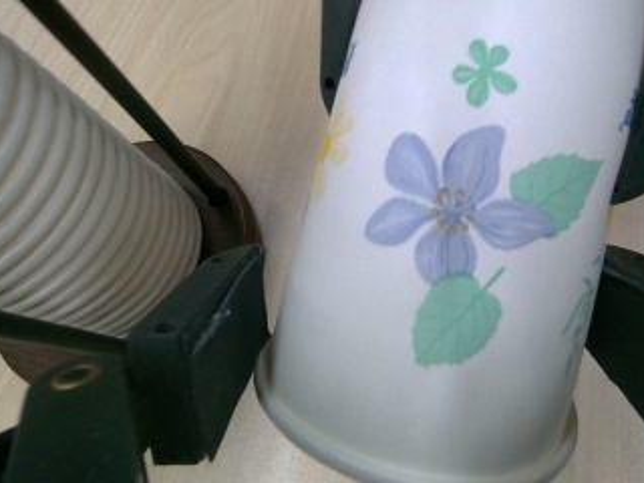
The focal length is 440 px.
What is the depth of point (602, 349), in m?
0.084
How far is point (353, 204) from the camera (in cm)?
6.2
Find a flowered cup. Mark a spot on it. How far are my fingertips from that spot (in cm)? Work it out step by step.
Where the fingertips would meet: at (417, 270), depth ≈ 11.4 cm
Flowered cup: at (417, 371), depth ≈ 6.6 cm
Forward = object depth - fingertip depth = 6.6 - 11.4 = -4.8 cm
Right of the fingertips ≈ -0.4 cm
Down from the fingertips ≈ 1.2 cm
Total distance = √(forward² + right² + down²) = √((-4.8)² + (-0.4)² + 1.2²) = 5.0 cm
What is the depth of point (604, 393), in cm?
14.3
